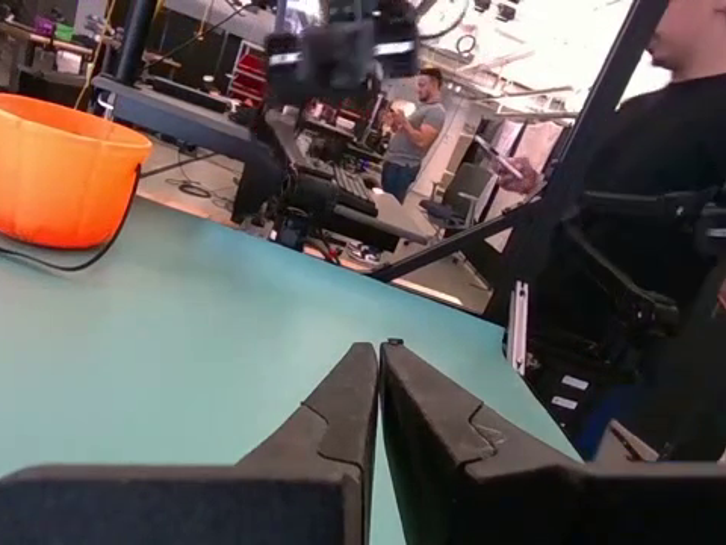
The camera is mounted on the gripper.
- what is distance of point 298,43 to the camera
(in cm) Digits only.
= 57.4
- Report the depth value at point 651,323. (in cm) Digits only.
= 83.3
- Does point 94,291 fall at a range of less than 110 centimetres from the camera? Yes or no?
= Yes
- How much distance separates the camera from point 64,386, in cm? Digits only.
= 34.9
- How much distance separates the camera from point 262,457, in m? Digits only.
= 0.056
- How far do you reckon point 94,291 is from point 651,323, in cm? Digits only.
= 83.0
